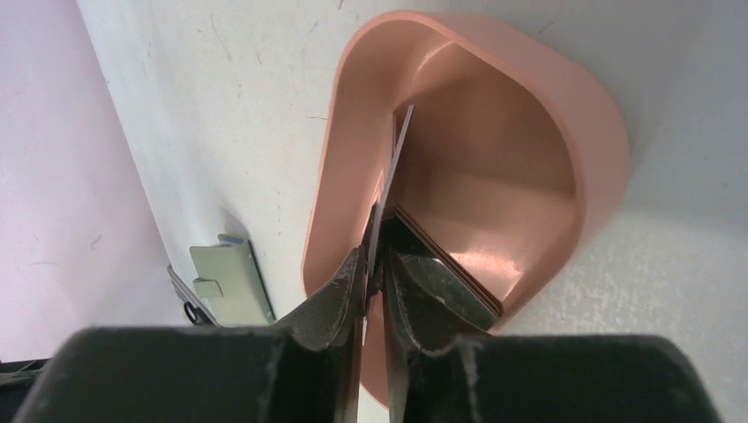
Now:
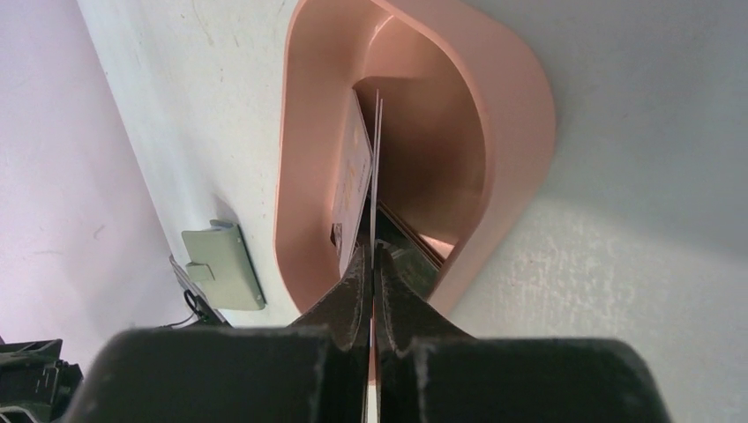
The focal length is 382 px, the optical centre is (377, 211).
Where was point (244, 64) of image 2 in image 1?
[266, 82]
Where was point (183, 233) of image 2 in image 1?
[192, 249]
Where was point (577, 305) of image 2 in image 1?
hidden
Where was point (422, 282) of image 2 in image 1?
[465, 313]
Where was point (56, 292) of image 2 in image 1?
[50, 303]
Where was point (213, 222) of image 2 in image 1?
[221, 237]
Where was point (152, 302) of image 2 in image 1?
[149, 314]
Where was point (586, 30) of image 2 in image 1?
[666, 70]
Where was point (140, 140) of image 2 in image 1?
[142, 150]
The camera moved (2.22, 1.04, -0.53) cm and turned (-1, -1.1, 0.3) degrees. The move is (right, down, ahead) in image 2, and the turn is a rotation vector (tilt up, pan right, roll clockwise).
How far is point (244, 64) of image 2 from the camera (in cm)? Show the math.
Same point in image 1: (266, 82)
Lens distortion: small
Without the rotation = (266, 82) rotated by (1, 1.1, -0.3) degrees = (273, 76)
Shift in x = 273 − 244 = 29 px
Pixels from centre = 273 − 377 = -104 px
Depth = (focal length × move right − pixels from centre × move ahead) ÷ shift = (382 × 2.22 − (-104) × (-0.53)) ÷ 29 = (848.04 − 55.12) ÷ 29 = 792.92 ÷ 29 = 27.3 cm
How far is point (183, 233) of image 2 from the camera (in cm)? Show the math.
Same point in image 1: (192, 249)
Lens distortion: small
Without the rotation = (192, 249) rotated by (1, 1.1, -0.3) degrees = (201, 243)
Shift in x = 201 − 183 = 18 px
Pixels from centre = 201 − 377 = -176 px
Depth = (focal length × move right − pixels from centre × move ahead) ÷ shift = (382 × 2.22 − (-176) × (-0.53)) ÷ 18 = (848.04 − 93.28) ÷ 18 = 754.76 ÷ 18 = 41.9 cm
